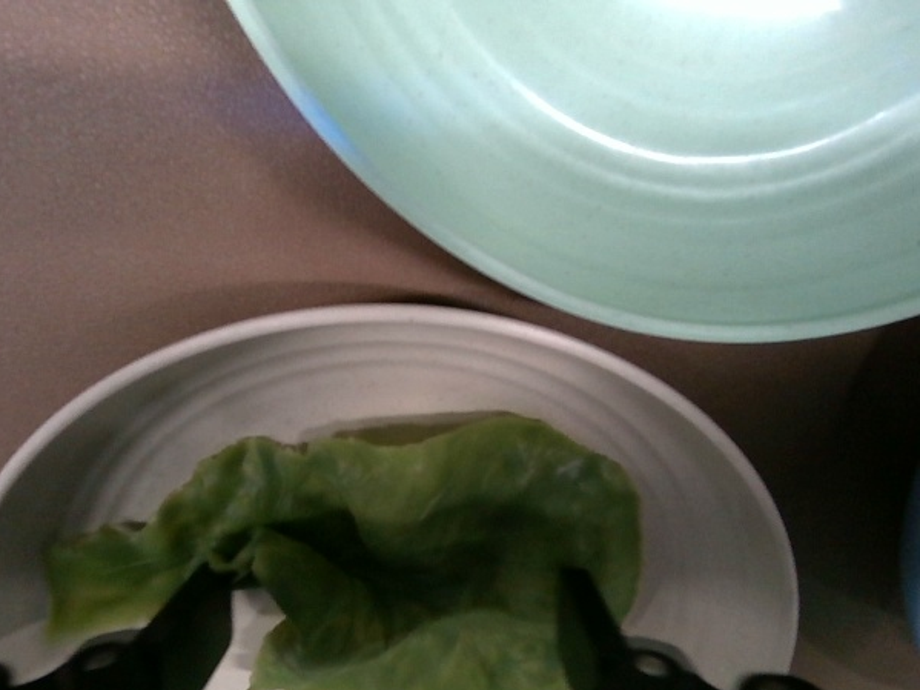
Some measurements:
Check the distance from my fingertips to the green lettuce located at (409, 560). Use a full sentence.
The green lettuce located at (409, 560) sits 1.2 in from the gripper's fingertips.
